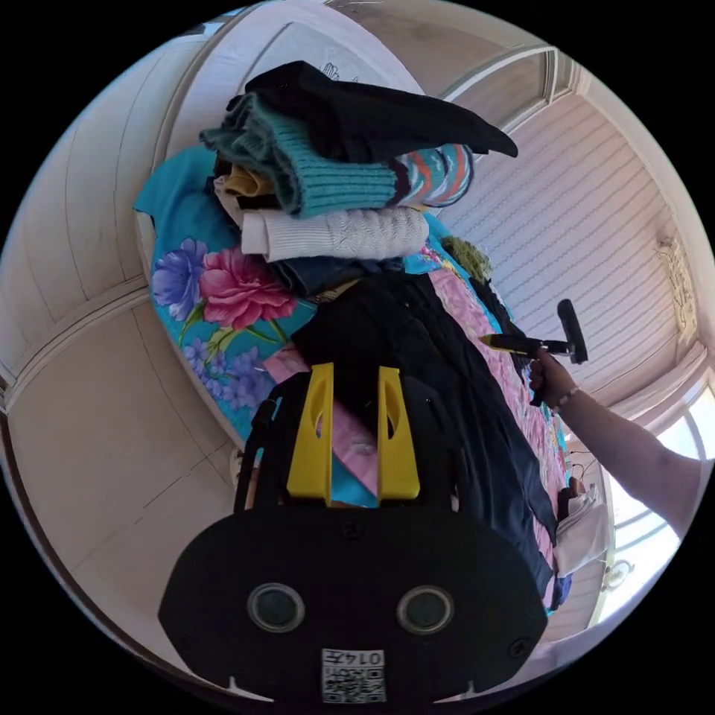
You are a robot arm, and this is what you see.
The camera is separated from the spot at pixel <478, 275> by 1449 millimeters.
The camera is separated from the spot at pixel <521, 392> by 875 millimeters.
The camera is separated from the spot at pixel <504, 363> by 859 millimeters.
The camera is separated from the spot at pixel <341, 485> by 260 millimeters.
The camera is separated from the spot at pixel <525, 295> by 1990 millimeters.
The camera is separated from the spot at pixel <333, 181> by 165 millimeters.
